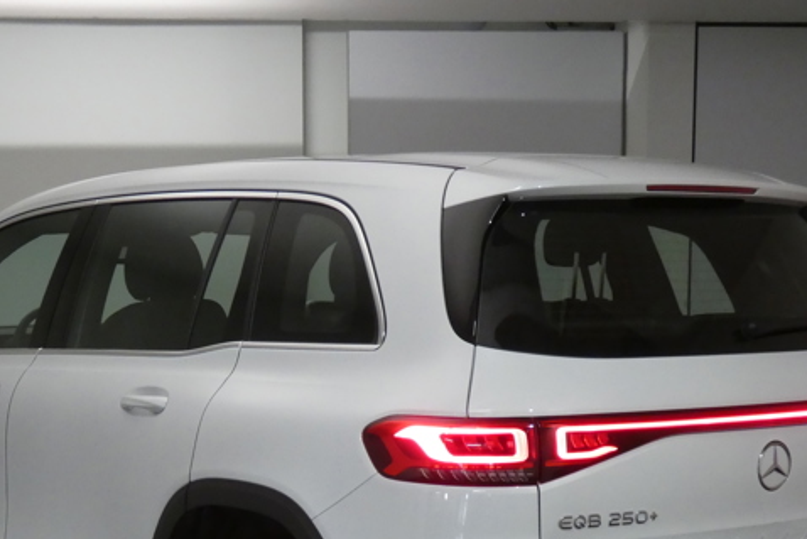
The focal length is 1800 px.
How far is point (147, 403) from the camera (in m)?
4.556
